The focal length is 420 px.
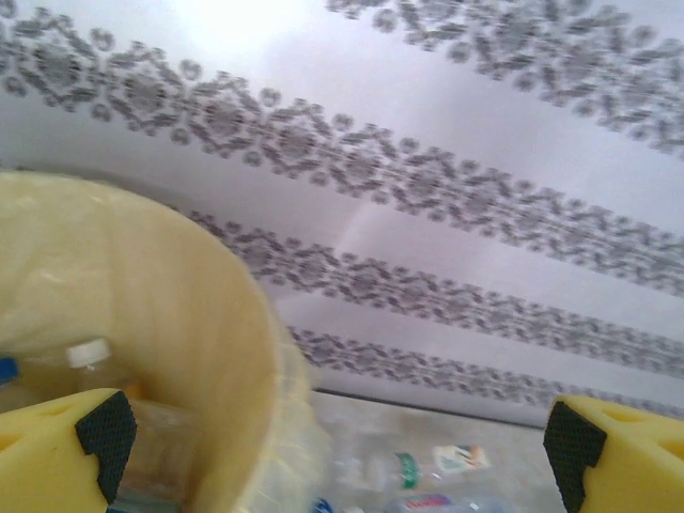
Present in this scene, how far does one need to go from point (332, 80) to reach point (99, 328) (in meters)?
0.284

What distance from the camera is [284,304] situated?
480mm

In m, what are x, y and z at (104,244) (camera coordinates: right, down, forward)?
(-0.172, -0.012, 0.312)

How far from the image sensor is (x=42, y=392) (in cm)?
36.1

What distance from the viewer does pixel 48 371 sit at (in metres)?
0.363

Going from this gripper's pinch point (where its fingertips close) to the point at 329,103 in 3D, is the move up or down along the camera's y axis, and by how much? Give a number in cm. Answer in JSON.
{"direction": "up", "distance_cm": 15.6}

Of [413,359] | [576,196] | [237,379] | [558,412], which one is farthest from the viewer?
[413,359]

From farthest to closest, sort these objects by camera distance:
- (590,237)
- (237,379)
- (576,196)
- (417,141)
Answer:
(590,237)
(576,196)
(417,141)
(237,379)

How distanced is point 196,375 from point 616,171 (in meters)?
0.409

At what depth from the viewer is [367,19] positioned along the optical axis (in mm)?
288

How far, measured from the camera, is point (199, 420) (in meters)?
0.344

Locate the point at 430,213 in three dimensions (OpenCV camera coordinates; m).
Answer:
(0.091, -0.045, 0.401)

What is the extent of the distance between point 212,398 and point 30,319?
160 mm

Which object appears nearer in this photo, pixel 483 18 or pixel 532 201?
pixel 483 18

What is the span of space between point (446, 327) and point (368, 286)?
4.95 inches

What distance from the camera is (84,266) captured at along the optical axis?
0.322m

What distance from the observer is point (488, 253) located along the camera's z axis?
43.9 cm

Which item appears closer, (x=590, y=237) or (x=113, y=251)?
(x=113, y=251)

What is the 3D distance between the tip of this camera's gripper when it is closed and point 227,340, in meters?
0.223

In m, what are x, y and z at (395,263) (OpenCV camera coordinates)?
(0.064, 0.004, 0.444)

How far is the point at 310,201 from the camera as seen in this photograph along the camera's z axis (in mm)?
387

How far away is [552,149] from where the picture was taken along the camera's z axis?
359mm

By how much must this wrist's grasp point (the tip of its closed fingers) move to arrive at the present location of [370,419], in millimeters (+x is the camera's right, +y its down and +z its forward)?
(48, 185, 485)

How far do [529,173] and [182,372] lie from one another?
13.80 inches

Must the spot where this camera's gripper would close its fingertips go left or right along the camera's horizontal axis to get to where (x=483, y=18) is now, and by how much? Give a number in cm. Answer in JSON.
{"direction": "right", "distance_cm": 10.3}

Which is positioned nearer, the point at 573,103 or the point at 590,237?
the point at 573,103

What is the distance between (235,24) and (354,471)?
1.538ft
